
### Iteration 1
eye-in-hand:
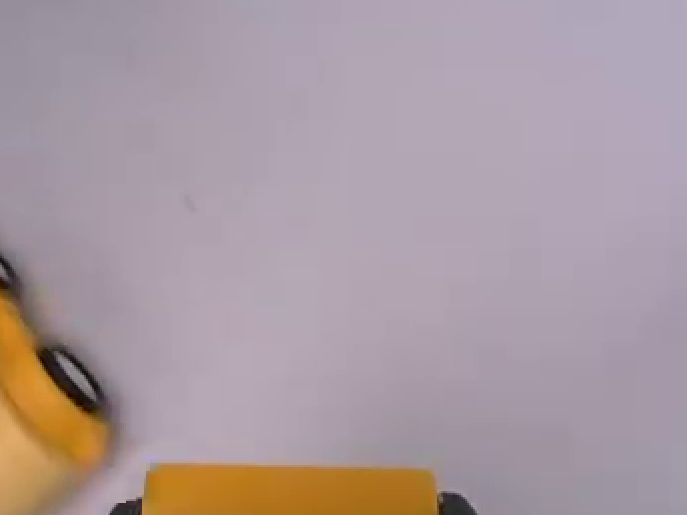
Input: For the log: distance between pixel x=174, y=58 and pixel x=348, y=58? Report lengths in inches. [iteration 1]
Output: 2.3 inches.
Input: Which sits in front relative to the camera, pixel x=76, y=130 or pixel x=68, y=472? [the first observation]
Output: Pixel x=68, y=472.

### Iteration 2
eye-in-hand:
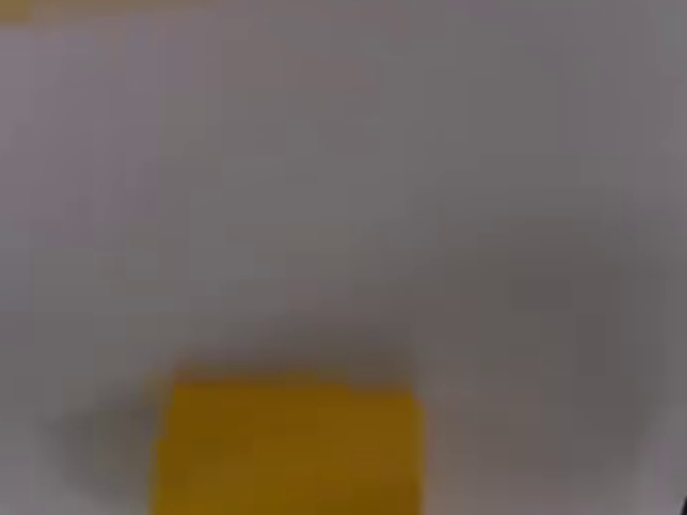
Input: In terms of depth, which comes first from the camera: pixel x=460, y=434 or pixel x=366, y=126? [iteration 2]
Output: Pixel x=366, y=126.
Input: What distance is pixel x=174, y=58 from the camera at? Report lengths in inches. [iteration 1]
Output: 10.1 inches.

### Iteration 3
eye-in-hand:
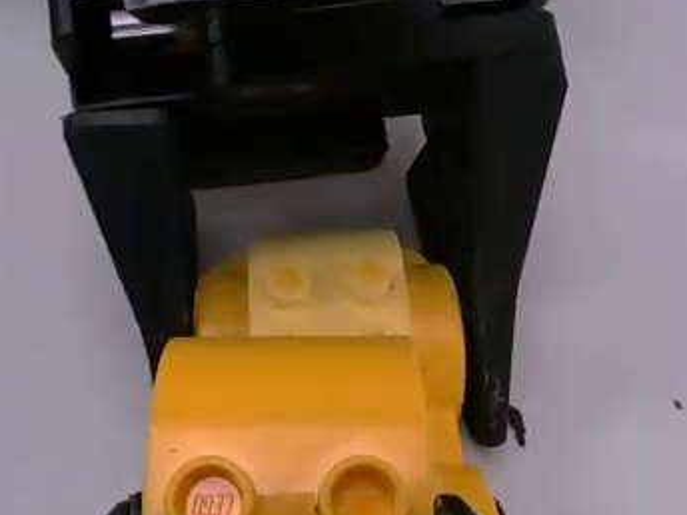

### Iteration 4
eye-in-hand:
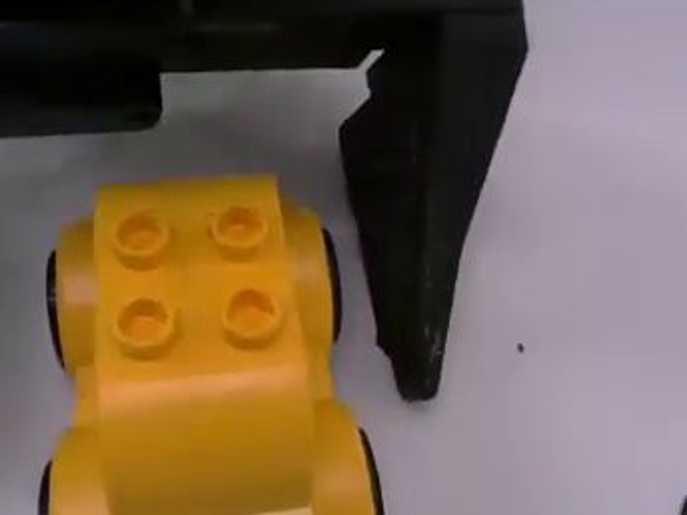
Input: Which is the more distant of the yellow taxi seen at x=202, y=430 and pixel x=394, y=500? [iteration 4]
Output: Pixel x=394, y=500.

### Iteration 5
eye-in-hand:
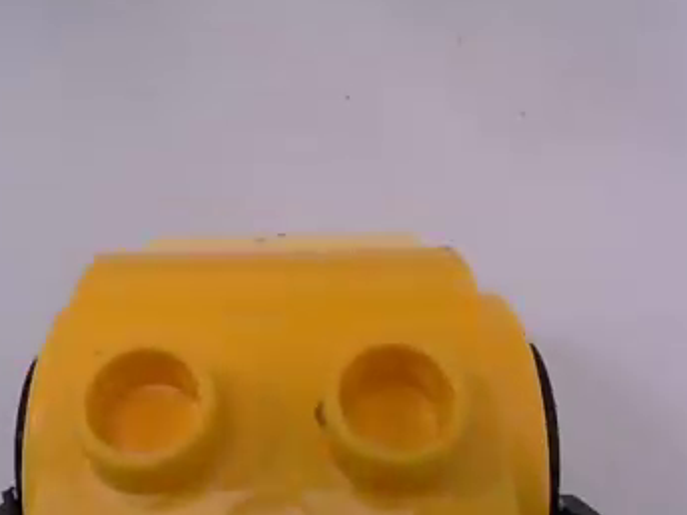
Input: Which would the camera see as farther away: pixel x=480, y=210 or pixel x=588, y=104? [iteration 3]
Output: Pixel x=588, y=104.
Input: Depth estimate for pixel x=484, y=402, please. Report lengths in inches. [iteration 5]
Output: 2.9 inches.
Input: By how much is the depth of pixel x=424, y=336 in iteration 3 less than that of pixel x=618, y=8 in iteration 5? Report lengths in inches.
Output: 1.2 inches.
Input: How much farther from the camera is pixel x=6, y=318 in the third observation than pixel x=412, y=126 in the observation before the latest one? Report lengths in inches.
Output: 1.2 inches.
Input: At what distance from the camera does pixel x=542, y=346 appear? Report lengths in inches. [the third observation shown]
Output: 7.7 inches.
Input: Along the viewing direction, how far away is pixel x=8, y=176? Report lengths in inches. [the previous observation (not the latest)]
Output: 8.0 inches.
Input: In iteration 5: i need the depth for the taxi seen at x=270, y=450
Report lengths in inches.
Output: 2.8 inches.
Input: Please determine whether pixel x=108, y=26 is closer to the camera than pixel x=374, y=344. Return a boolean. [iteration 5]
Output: False
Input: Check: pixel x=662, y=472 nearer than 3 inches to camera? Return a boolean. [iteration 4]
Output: False
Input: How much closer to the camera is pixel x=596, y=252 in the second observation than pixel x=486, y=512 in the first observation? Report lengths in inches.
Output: 5.6 inches.
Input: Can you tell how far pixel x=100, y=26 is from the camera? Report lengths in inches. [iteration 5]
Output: 6.5 inches.
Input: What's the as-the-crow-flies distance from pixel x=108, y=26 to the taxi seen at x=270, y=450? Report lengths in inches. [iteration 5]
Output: 4.9 inches.
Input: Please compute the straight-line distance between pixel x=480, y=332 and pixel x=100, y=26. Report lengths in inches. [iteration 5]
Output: 4.8 inches.
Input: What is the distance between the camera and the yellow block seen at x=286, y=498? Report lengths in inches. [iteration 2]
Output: 3.3 inches.
